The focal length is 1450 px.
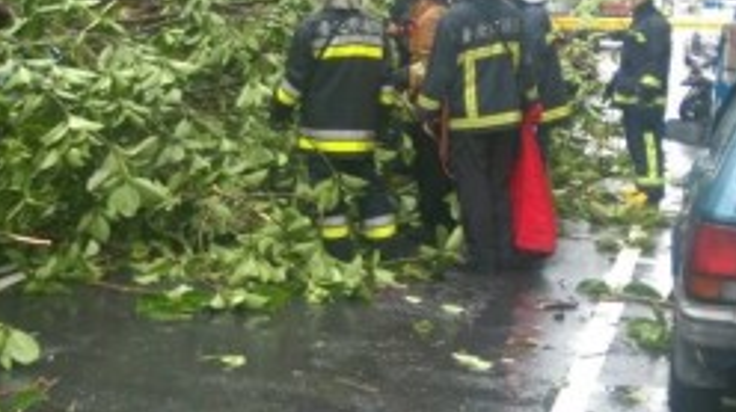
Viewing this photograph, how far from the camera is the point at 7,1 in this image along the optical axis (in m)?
6.49

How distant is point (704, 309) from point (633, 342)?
192cm

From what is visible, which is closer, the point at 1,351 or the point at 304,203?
the point at 1,351

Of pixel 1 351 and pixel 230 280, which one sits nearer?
pixel 1 351

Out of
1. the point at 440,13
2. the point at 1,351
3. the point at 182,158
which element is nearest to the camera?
the point at 1,351

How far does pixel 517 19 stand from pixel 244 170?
1649 mm

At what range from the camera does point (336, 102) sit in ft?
24.3

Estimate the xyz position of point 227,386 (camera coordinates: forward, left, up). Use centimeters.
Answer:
(569, 55, -70)

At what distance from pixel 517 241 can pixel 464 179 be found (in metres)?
0.57

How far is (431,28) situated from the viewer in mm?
8652

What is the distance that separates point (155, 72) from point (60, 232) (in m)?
1.31

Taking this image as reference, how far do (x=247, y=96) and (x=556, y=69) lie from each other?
1.88 metres

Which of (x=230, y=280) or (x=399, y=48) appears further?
(x=399, y=48)

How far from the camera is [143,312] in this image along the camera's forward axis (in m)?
6.72

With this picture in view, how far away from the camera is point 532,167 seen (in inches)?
325

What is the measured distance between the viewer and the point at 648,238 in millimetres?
9413

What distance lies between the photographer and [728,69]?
1398 cm

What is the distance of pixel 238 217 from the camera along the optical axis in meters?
7.68

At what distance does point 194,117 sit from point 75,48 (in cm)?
105

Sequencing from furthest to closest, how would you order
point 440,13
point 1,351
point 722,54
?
point 722,54
point 440,13
point 1,351

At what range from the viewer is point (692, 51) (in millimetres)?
17145

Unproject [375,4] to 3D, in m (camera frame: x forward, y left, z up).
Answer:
(9.03, -0.05, 1.25)

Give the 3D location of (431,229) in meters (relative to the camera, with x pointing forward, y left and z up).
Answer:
(8.67, -0.36, -0.14)
